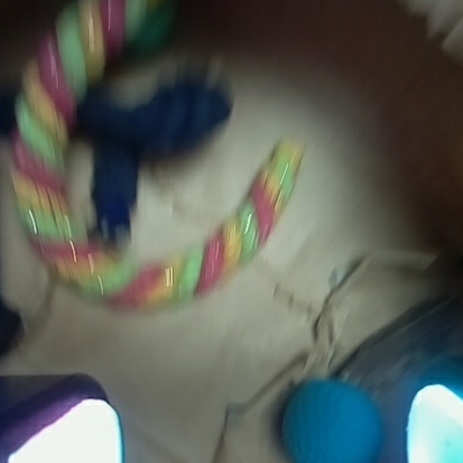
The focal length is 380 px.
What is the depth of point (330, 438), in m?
0.146
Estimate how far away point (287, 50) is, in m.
0.182
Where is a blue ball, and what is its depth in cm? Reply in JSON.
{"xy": [331, 421], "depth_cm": 14.8}
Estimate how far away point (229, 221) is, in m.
0.171
